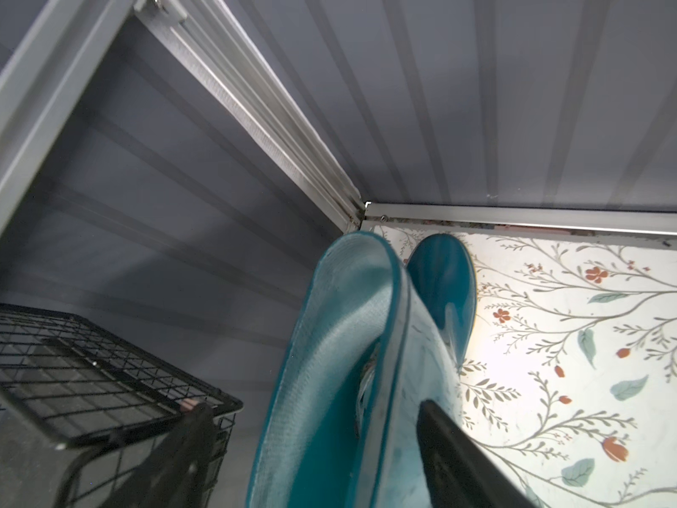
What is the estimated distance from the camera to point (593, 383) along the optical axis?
0.285 meters

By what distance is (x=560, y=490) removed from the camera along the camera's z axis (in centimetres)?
26.9

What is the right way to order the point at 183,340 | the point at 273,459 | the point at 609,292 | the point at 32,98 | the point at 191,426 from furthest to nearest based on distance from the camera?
1. the point at 609,292
2. the point at 183,340
3. the point at 32,98
4. the point at 273,459
5. the point at 191,426

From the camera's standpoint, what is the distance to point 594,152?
276mm

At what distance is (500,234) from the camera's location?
0.362m

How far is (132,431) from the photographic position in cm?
8.4

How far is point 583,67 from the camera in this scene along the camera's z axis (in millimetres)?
212

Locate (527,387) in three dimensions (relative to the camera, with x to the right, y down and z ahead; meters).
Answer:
(0.185, 0.125, 0.303)

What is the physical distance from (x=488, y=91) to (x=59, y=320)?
366 mm

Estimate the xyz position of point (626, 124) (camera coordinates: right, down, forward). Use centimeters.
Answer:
(22.4, -9.5, 24.4)

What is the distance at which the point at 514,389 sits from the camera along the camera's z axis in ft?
1.004

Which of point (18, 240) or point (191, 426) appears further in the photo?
point (18, 240)

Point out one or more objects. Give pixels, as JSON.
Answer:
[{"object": "teal boot", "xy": [350, 316]}]

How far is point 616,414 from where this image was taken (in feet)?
0.890

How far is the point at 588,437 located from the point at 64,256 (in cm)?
45.2

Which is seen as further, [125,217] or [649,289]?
[649,289]

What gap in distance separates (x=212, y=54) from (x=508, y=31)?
0.780 feet

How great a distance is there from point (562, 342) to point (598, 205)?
0.151 meters
